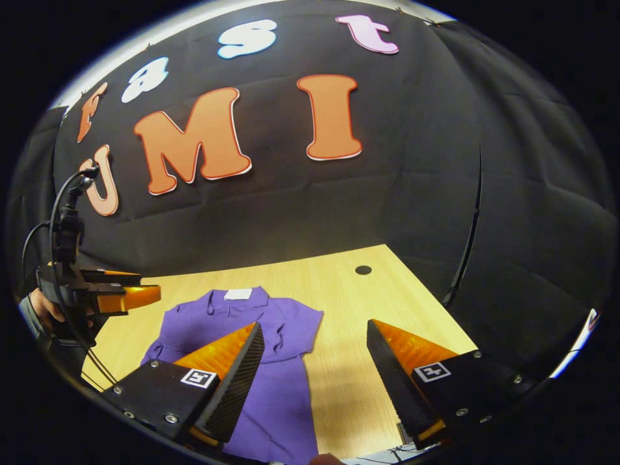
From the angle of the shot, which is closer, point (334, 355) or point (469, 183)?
point (334, 355)

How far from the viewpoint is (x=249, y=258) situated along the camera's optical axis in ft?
2.39

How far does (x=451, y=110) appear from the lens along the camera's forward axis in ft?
1.47

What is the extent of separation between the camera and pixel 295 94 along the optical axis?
1.378 ft

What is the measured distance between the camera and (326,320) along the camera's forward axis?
46.1 cm

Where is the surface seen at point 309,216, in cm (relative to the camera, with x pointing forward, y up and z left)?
(65.6, 5.7, 0.3)

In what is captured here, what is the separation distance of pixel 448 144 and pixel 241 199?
0.70 metres

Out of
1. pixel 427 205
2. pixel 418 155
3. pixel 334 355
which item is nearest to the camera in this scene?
pixel 334 355

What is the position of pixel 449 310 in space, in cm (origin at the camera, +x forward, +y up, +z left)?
(82.1, -45.1, -72.4)

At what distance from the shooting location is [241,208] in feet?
1.98

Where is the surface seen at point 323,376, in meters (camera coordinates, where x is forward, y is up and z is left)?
(0.303, -0.306, -0.026)

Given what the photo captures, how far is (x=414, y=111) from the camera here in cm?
46.4

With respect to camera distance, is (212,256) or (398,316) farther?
(212,256)

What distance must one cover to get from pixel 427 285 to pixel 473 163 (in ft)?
2.05

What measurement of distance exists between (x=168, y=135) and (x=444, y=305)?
138.2 centimetres

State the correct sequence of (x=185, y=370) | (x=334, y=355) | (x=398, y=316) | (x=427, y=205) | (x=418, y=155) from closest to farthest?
1. (x=185, y=370)
2. (x=334, y=355)
3. (x=398, y=316)
4. (x=418, y=155)
5. (x=427, y=205)

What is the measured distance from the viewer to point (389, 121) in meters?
0.49

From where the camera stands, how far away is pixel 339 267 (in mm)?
686

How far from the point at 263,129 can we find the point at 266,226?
0.34 m

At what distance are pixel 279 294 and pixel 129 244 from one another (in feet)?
2.15

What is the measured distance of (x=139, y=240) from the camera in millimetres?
599

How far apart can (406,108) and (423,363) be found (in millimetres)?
665

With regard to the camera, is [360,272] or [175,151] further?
[360,272]
